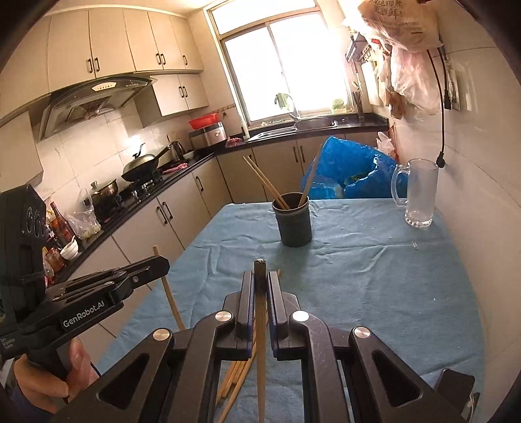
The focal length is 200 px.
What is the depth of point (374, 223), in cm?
43.2
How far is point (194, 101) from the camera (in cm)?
168.9
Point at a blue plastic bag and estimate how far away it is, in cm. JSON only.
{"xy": [351, 169], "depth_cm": 75.4}
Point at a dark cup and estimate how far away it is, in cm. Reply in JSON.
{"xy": [293, 222], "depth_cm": 41.1}
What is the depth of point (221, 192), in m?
1.753
